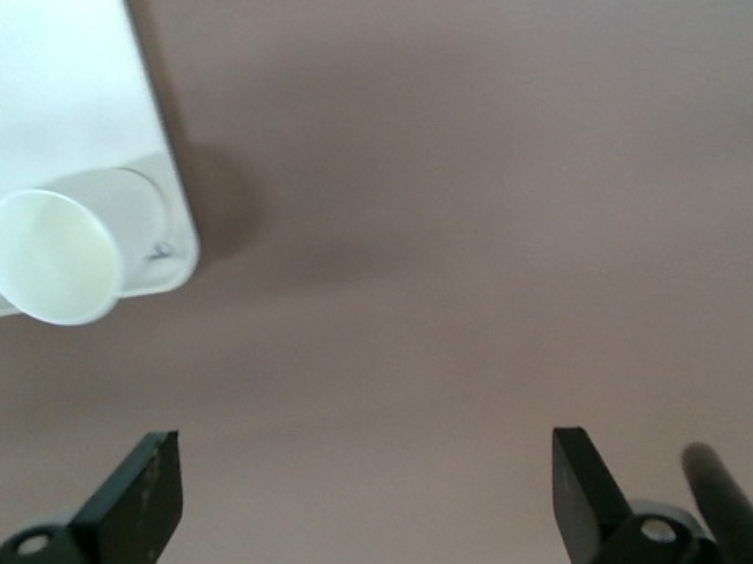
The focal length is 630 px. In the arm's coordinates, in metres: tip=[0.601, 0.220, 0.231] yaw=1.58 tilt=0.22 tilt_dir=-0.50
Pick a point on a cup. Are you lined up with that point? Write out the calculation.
Cup: at (66, 243)
Going straight down, the gripper lands at: (427, 190)
Gap right in the picture: about -0.187 m
Gap up in the picture: about -0.009 m
Picture right, in the arm's axes = (cos(yaw), sin(yaw)) = (cos(1.58), sin(1.58)) = (-0.009, 1.000)
Picture up, in the arm's axes = (-sin(yaw), cos(yaw)) = (-1.000, -0.009)
Move = gap right * picture right + gap up * picture up = -0.187 * (-0.009, 1.000) + (-0.009) * (-1.000, -0.009) = (0.011, -0.187) m
Target = tip + move = (0.601, 0.220) + (0.011, -0.187) = (0.612, 0.033) m
Length of the move = sqrt(0.011^2 + (-0.187)^2) = 0.187 m
Lined up (within 0.02 m)? 0.187 >= 0.02, so no
